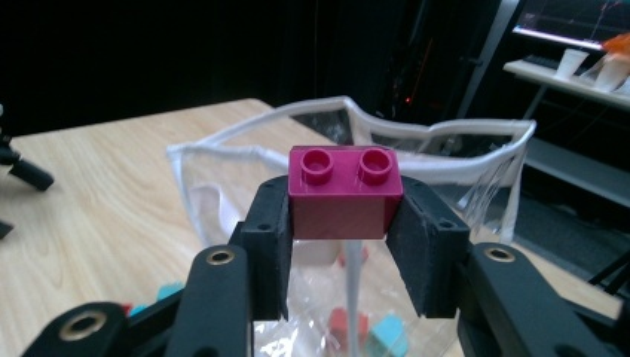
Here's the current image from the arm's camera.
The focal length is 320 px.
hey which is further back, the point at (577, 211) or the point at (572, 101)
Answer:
The point at (577, 211) is deeper.
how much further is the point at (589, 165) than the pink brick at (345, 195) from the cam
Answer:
Looks like 1.5 m.
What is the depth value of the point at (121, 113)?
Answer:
About 1.3 m from the camera.
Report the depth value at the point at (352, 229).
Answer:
That's 0.1 m.
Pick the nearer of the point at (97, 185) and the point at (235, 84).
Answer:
The point at (97, 185) is closer.
